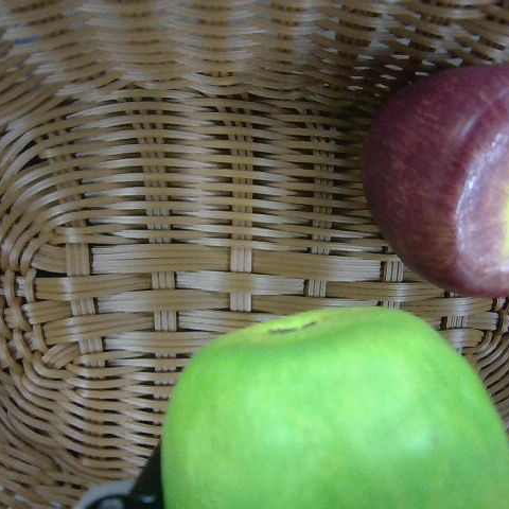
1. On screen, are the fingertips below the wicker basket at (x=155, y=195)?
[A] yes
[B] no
A
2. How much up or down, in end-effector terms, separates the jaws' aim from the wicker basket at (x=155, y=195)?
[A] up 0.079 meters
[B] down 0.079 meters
A
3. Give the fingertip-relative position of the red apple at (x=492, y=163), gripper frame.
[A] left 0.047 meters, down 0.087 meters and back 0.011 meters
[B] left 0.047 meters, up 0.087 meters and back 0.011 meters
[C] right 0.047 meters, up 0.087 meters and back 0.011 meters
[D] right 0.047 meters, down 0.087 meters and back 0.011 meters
C
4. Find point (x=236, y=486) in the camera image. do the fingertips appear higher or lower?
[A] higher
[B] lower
A
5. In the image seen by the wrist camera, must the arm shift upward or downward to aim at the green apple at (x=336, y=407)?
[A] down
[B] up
B
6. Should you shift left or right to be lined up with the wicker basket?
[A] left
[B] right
A
